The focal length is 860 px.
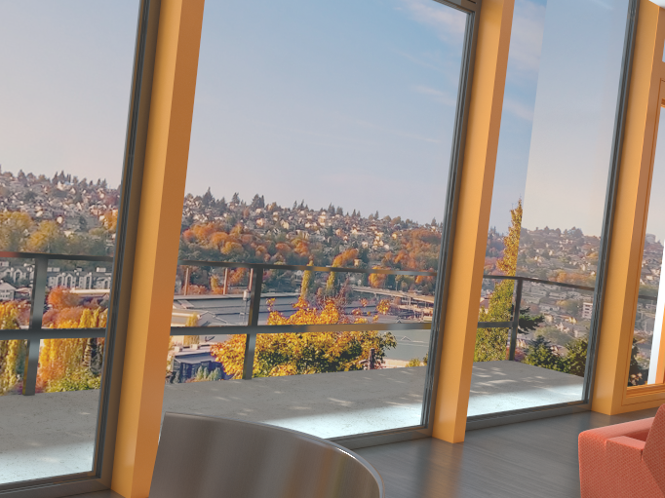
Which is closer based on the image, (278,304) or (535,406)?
(278,304)

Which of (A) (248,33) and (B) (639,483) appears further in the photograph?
(A) (248,33)

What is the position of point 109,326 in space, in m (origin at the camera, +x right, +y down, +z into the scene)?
(-0.96, 0.34, 3.77)

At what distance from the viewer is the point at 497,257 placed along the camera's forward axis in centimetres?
570

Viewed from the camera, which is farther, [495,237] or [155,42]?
[495,237]

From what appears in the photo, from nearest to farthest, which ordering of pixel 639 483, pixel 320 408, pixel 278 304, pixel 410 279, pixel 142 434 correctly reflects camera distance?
pixel 639 483, pixel 142 434, pixel 278 304, pixel 320 408, pixel 410 279

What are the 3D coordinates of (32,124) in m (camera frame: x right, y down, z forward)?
(-1.18, -0.49, 3.45)

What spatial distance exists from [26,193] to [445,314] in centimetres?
274

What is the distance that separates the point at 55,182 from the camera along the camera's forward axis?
11.6 ft

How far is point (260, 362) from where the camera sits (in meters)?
4.39

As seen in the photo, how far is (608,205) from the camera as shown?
663 centimetres

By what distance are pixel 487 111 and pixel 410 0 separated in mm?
826

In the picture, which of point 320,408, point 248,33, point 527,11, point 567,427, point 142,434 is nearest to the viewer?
point 142,434

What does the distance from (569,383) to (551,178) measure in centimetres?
161

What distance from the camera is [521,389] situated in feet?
19.9

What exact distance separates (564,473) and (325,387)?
4.73 feet

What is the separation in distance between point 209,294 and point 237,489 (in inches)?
110

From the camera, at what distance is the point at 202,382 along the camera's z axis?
13.6ft

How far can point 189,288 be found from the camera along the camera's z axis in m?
4.05

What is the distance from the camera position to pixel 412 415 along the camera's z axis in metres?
5.27

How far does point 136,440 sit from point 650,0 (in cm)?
493

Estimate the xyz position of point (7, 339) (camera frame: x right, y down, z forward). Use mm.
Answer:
(-1290, 360, 3474)

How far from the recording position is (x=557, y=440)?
5.62m
